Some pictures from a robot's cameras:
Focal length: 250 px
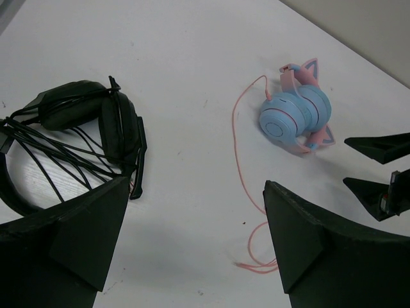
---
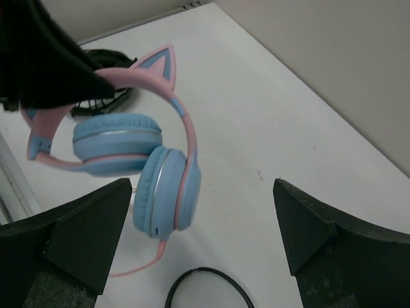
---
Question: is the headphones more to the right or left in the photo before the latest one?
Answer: right

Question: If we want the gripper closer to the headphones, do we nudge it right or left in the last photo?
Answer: left

